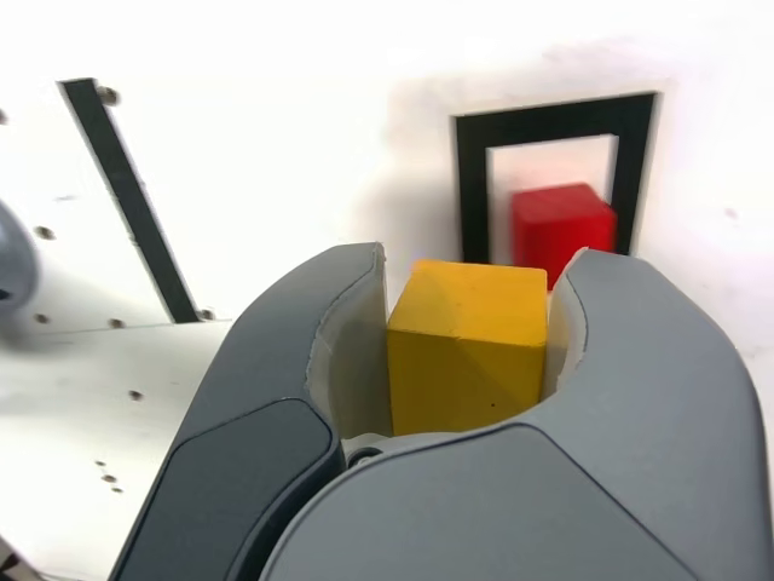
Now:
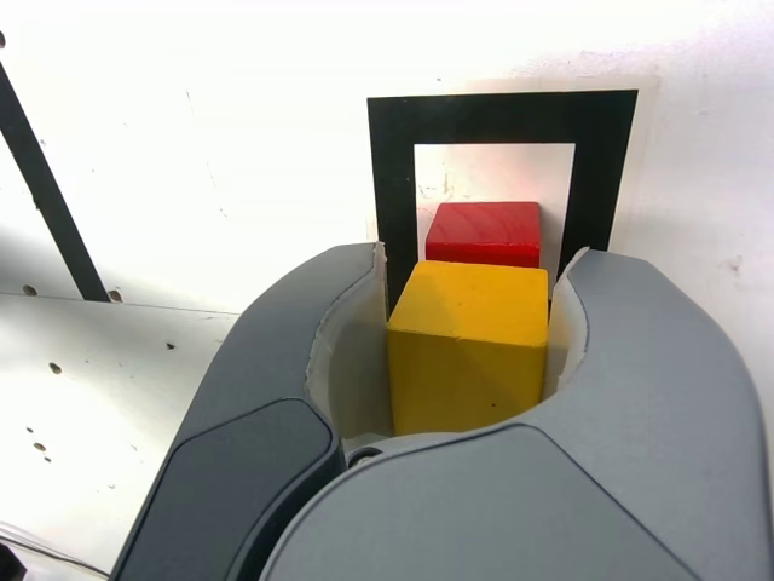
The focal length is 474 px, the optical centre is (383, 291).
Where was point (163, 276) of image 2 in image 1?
[257, 288]
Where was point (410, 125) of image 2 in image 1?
[483, 133]
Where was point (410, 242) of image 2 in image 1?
[483, 227]
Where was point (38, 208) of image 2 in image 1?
[136, 244]
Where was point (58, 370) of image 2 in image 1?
[139, 397]
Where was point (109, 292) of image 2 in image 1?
[199, 312]
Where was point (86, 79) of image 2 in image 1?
[196, 124]
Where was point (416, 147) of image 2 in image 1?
[487, 149]
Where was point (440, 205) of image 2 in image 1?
[510, 193]
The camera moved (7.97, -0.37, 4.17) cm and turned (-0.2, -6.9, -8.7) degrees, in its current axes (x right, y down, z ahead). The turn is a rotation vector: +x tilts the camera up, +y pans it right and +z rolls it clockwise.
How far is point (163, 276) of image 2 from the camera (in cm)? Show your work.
Same point in image 1: (257, 288)
Lens distortion: small
Without the rotation = (257, 288) rotated by (0.2, 6.9, 8.7) degrees = (318, 272)
Disparity in x = 318 - 163 = 155 px
Pixels from centre = 318 - 383 = -65 px
Depth = (focal length · move right - pixels from centre · move ahead) / disparity = (474 · 7.97 - (-65) · 4.17) / 155 = (3777.78 - (-271.05)) / 155 = 4048.83 / 155 = 26.1 cm
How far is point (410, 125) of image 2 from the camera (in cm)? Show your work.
Same point in image 1: (483, 133)
Lens distortion: small
Without the rotation = (483, 133) rotated by (0.2, 6.9, 8.7) degrees = (569, 147)
Disparity in x = 569 - 410 = 159 px
Pixels from centre = 569 - 383 = 186 px
Depth = (focal length · move right - pixels from centre · move ahead) / disparity = (474 · 7.97 - 186 · 4.17) / 159 = (3777.78 - 775.62) / 159 = 3002.16 / 159 = 18.9 cm
